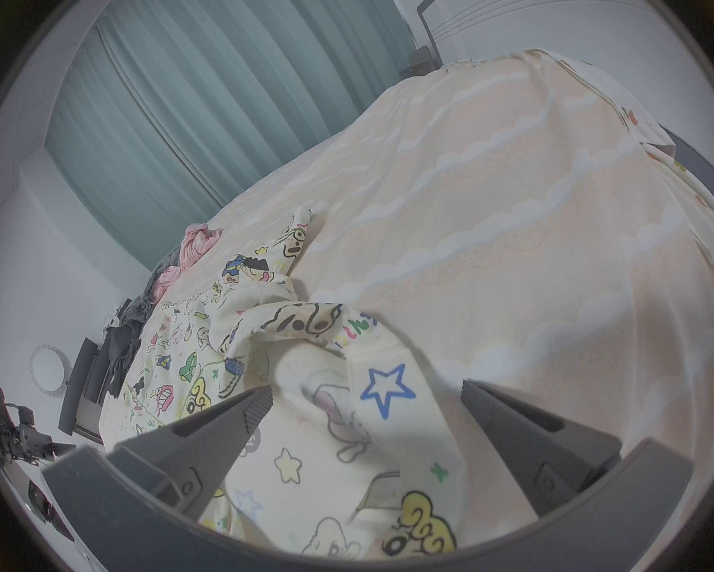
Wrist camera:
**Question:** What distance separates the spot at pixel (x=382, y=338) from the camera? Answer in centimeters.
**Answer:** 10.4

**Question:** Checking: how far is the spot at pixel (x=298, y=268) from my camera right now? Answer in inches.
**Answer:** 8.3

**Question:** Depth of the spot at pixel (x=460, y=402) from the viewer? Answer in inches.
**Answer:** 3.1

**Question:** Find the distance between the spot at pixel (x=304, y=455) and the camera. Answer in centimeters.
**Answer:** 9.1

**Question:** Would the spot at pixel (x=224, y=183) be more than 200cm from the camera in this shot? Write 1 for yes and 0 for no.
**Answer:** 0

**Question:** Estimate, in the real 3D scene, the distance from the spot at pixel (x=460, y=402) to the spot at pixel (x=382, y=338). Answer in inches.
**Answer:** 1.9

